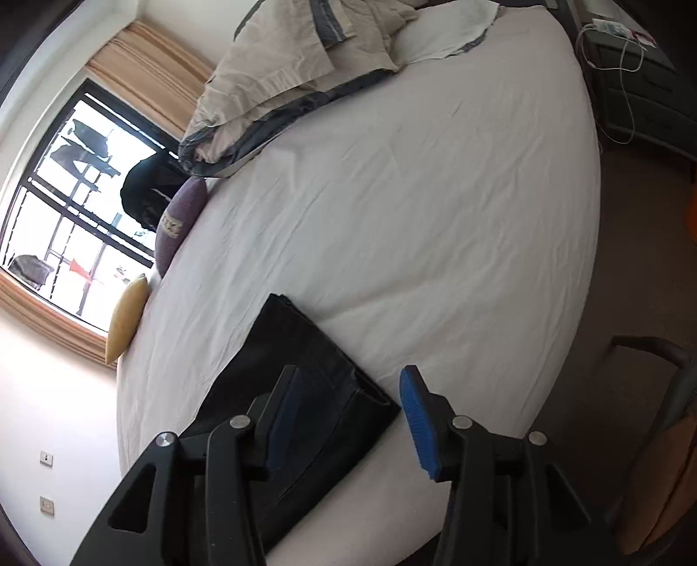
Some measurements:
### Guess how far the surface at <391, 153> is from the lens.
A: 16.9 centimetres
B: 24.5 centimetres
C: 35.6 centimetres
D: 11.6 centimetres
C: 35.6 centimetres

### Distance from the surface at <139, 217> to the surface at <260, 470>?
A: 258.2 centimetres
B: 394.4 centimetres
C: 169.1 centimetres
A: 258.2 centimetres

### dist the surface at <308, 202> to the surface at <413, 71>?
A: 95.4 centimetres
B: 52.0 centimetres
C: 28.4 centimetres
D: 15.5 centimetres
B: 52.0 centimetres

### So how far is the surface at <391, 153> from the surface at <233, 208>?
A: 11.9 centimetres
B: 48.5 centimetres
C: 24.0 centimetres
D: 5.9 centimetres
B: 48.5 centimetres

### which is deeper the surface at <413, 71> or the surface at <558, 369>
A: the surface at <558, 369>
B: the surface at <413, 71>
B: the surface at <413, 71>

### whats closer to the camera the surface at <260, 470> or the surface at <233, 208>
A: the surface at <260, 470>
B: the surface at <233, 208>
A: the surface at <260, 470>

